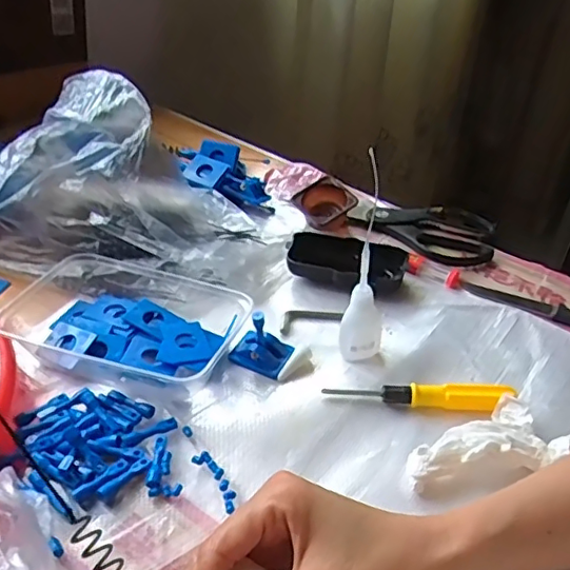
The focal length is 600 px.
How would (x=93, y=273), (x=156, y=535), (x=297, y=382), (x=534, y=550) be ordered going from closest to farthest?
(x=534, y=550)
(x=156, y=535)
(x=297, y=382)
(x=93, y=273)

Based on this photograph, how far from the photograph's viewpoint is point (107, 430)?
41.0 cm

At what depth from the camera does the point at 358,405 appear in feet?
1.46

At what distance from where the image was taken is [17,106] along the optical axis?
82.0 centimetres

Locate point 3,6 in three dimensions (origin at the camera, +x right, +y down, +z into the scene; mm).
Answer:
(-320, -316, 729)

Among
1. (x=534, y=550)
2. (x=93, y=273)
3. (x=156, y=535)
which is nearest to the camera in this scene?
(x=534, y=550)

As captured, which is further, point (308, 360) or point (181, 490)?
point (308, 360)

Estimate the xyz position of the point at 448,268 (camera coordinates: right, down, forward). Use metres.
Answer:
(0.159, -0.016, 0.578)

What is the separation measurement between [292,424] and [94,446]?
0.13 metres

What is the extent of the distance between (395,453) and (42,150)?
41.3cm

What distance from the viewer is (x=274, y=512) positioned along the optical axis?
0.27 metres

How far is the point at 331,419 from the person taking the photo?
43.2 centimetres

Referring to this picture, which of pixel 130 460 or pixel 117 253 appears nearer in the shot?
pixel 130 460

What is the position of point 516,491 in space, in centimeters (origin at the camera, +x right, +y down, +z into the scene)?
(12.4, 11.1, 30.9)

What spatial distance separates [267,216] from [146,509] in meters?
0.36

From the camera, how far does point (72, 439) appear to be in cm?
39.1

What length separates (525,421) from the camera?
41.4cm

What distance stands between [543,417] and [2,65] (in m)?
0.74

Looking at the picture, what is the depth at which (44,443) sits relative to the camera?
399mm

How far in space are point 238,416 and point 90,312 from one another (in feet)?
0.52

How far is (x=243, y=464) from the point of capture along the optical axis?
1.311 feet

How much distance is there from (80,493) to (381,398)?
0.707 ft

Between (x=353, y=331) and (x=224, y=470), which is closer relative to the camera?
(x=224, y=470)
